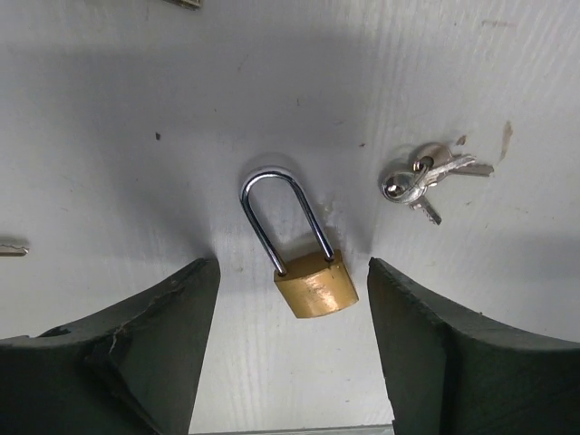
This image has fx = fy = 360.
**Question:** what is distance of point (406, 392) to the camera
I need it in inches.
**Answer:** 3.7 inches

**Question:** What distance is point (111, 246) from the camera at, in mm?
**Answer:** 141 millimetres

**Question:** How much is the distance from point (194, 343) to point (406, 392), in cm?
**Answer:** 6.6 centimetres

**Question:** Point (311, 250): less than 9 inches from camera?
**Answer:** Yep

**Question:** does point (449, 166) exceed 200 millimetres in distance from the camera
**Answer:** Nope

